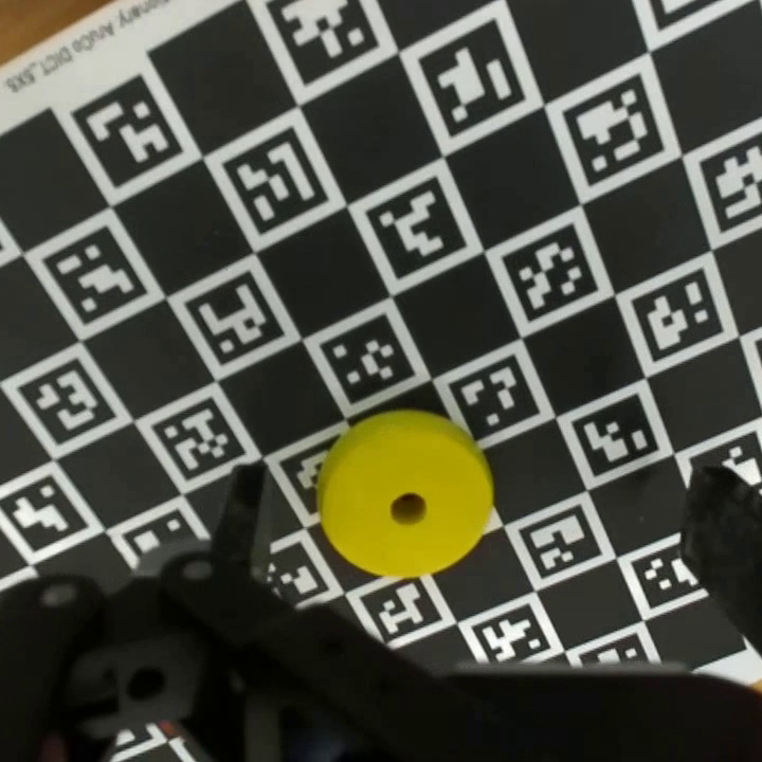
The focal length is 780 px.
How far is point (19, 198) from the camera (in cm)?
14.5
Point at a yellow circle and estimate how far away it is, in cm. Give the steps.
Pixel: (402, 488)
Opposite edges: (318, 494), (492, 494)
Size in pixels = 492 - 318 = 174 px
Actual size: about 3.5 cm
Depth = focal length * actual size / size in pixels = 780 * 3.5 / 174 = 15.7 cm
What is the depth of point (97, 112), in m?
0.14
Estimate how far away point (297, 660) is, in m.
0.09
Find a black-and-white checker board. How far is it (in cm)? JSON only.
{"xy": [275, 218], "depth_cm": 14.8}
